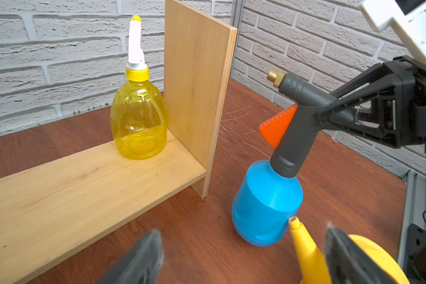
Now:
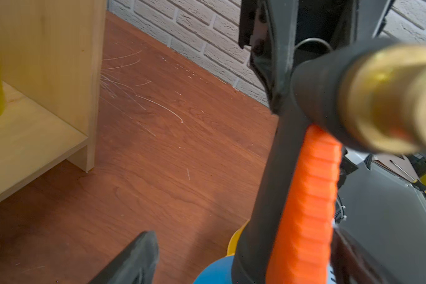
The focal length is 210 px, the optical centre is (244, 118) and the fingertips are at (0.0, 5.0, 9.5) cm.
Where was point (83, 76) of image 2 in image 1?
[209, 127]
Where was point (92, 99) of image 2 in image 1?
[212, 143]
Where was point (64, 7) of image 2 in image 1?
[205, 82]
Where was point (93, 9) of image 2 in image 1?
[221, 81]
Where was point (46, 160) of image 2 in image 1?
[180, 183]
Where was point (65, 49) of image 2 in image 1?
[202, 108]
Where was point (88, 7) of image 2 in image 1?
[218, 81]
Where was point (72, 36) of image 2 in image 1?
[207, 99]
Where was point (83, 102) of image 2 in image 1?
[207, 144]
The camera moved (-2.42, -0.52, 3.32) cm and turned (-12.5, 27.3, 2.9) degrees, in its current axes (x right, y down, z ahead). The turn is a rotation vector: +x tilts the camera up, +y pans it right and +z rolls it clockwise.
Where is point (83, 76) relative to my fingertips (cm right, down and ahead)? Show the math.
In image 1: (209, 127)
Lens distortion: small
With the camera's turn undone = (209, 127) rotated by (12.5, -27.3, -2.9) degrees = (84, 82)
Shift in y = 82 − 76 = 6 px, too small to triangulate
Depth by eye ≈ 22.7 cm
Right of the camera ≈ -17.5 cm
Down from the camera ≈ -4.2 cm
From the fingertips = (right, down, depth) − fingertips = (-17.5, -4.2, 22.7) − (0.0, 5.0, 9.5) = (-17.5, -9.2, 13.2) cm
Is that point where the fingertips would close? no
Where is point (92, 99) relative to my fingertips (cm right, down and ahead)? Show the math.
In image 1: (212, 143)
Lens distortion: small
With the camera's turn undone = (212, 143) rotated by (12.5, -27.3, -2.9) degrees = (92, 101)
Shift in y = 101 − 99 = 2 px, too small to triangulate
Depth by eye ≈ 24.5 cm
Right of the camera ≈ -17.8 cm
Down from the camera ≈ -2.0 cm
From the fingertips = (right, down, depth) − fingertips = (-17.8, -2.0, 24.5) − (0.0, 5.0, 9.5) = (-17.8, -7.0, 15.0) cm
Is that point where the fingertips would close? no
